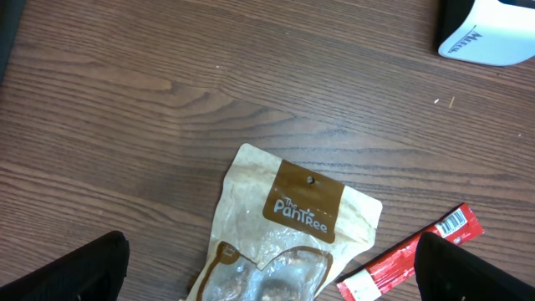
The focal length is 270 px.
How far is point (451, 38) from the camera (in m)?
0.263
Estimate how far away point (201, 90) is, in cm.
28.4
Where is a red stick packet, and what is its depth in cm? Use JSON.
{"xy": [387, 271], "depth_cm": 26.6}
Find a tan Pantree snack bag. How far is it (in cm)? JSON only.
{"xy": [296, 221], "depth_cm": 24.7}
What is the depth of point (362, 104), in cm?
28.8
